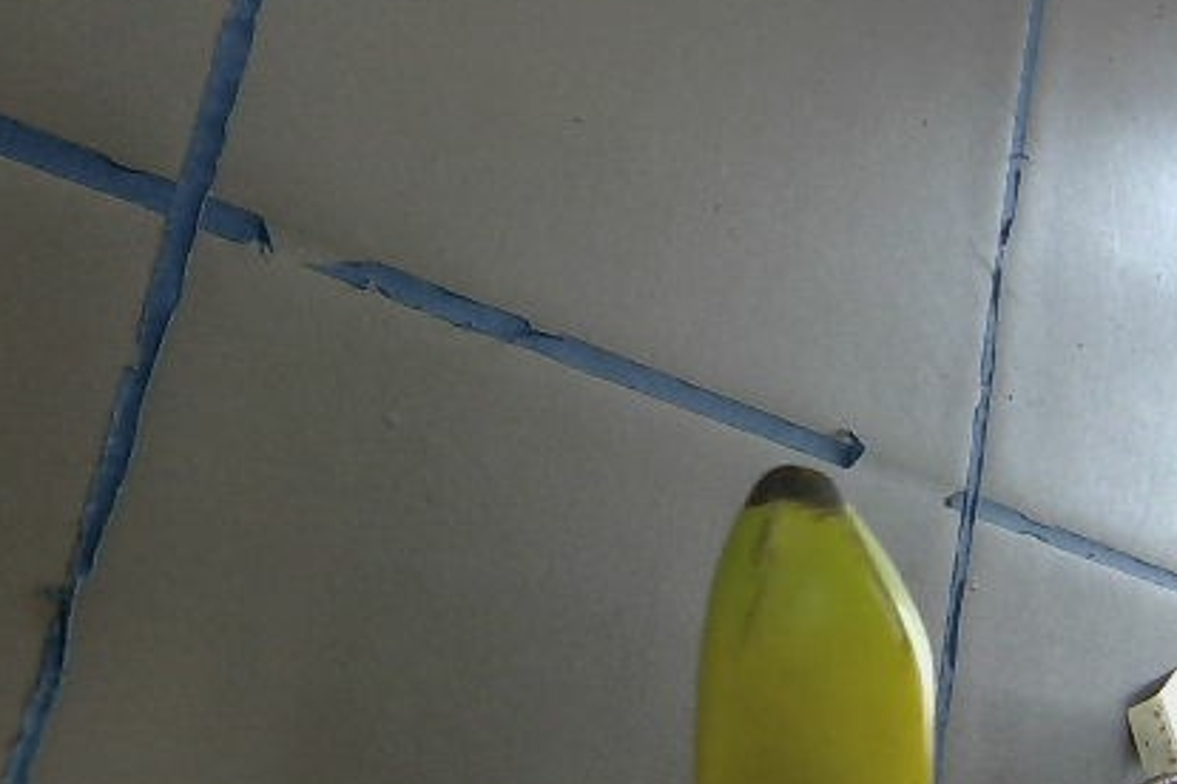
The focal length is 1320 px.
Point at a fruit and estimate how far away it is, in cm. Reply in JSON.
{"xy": [814, 677], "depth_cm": 17.1}
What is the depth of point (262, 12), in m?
0.39
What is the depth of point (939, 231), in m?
0.61
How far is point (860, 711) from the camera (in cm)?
17.1
